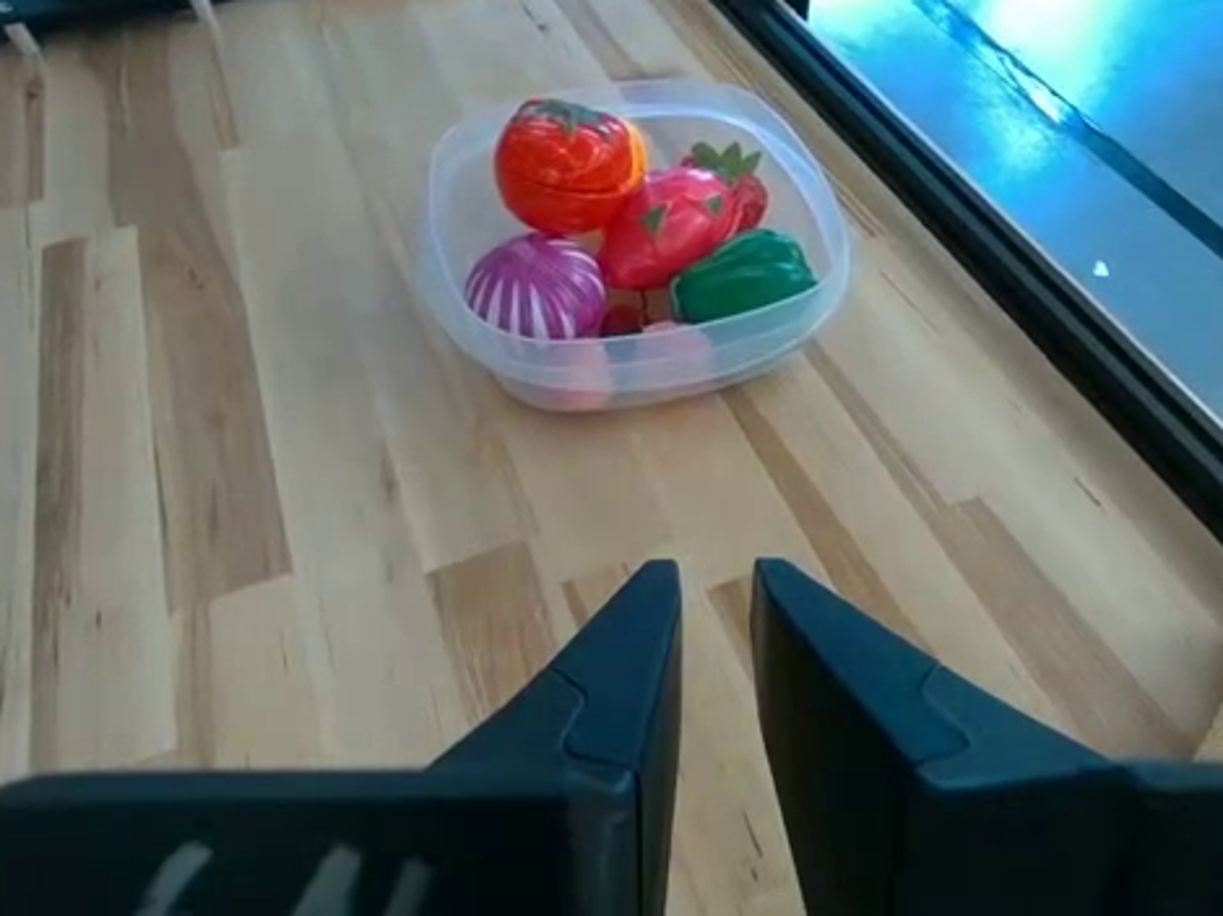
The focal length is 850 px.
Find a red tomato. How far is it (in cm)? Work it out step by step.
Pixel: (571, 157)
Edges: (499, 147), (637, 193)
Size in the image = √((637 − 499)² + (193 − 147)²) = 145 px
Physical size ≈ 5.8 cm
Distance from the camera = focal length × physical size ÷ size in the image = 850 × 5.8 ÷ 145 = 34.0 cm
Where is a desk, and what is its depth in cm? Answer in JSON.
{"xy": [191, 503], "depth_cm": 32.1}
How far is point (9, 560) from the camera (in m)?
0.306
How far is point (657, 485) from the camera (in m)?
0.327
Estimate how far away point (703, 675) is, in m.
0.282
